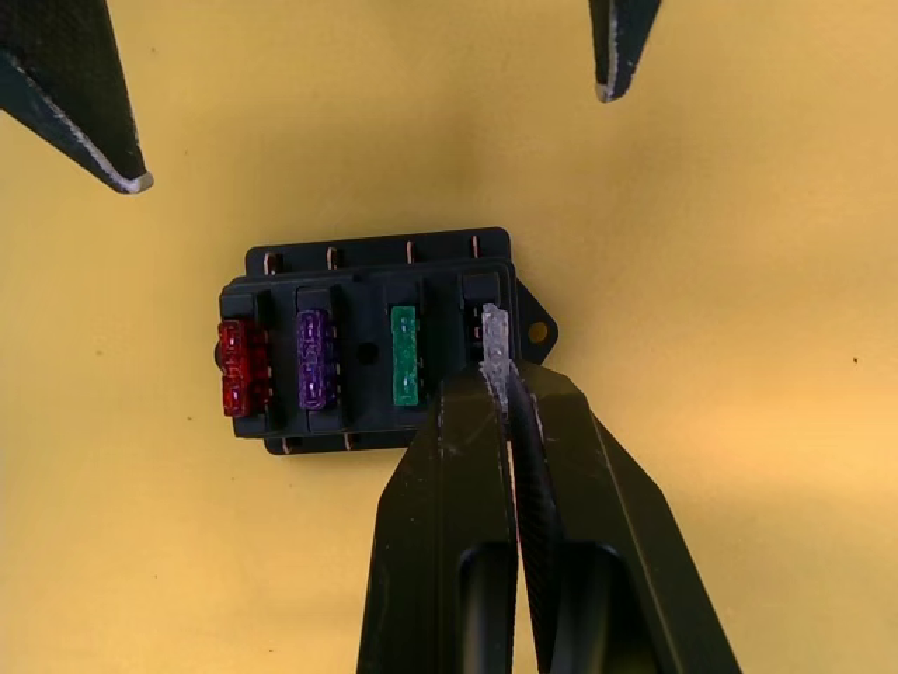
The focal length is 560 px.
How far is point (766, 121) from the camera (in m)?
0.127
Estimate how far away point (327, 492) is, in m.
0.136
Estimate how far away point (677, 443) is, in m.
0.131
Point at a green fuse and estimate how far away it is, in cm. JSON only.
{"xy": [403, 319], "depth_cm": 11.1}
